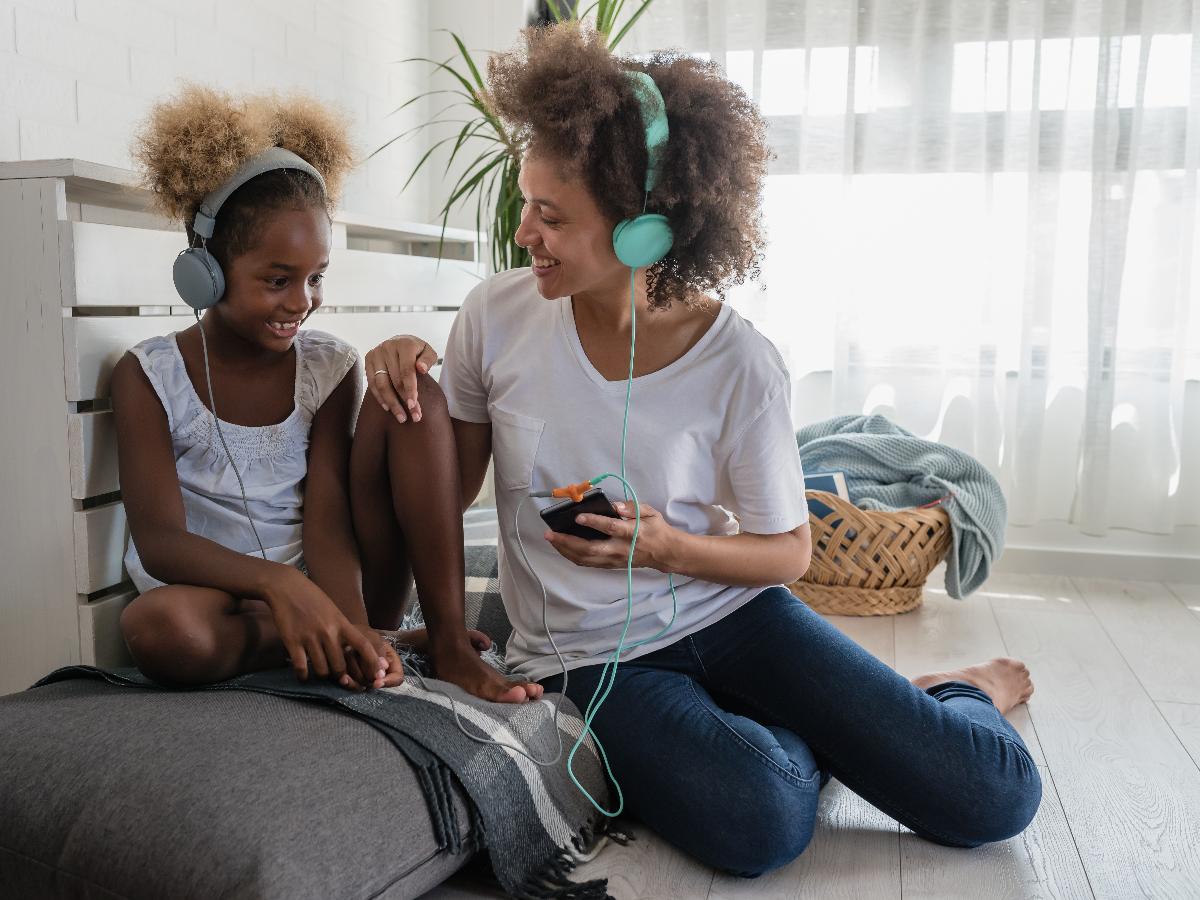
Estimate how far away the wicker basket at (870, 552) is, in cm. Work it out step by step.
Endpoints: (788, 585), (949, 517)
Actual size: about 38.4 cm
Apparent size = sqrt((949 - 788)^2 + (585 - 517)^2) = 175 px
Focal length: about 1010 px
Depth = focal length * actual size / apparent size = 1010 * 38.4 / 175 = 221.6 cm
